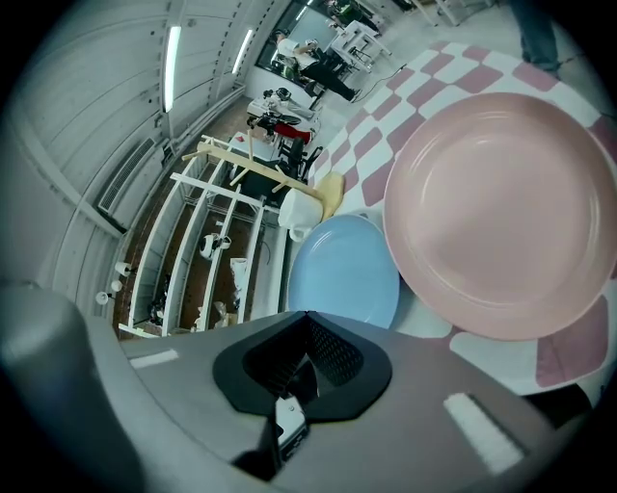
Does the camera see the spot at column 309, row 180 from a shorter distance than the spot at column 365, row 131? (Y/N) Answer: N
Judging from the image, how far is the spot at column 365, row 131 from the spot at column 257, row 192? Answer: 77.3 inches
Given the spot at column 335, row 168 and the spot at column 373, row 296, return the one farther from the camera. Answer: The spot at column 335, row 168
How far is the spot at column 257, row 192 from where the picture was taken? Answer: 78.6 inches
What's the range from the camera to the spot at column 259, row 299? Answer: 86.6 inches
